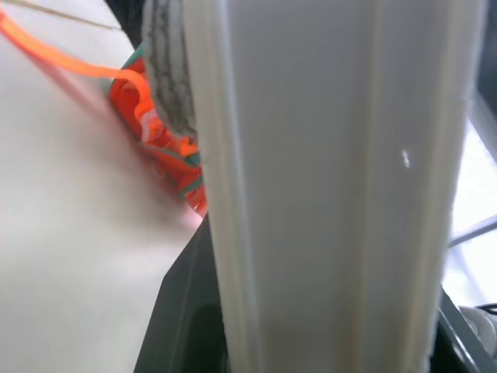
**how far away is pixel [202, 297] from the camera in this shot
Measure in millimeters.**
Roughly 60 mm from the viewpoint.

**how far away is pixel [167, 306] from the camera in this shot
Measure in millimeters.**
Roughly 58 mm from the viewpoint.

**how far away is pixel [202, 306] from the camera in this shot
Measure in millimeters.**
Roughly 60 mm from the viewpoint.

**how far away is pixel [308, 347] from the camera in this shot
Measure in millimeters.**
Roughly 59 mm from the viewpoint.

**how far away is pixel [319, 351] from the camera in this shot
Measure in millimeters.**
Roughly 59 mm from the viewpoint.

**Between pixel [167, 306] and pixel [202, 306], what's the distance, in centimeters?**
Roughly 0.7 cm.

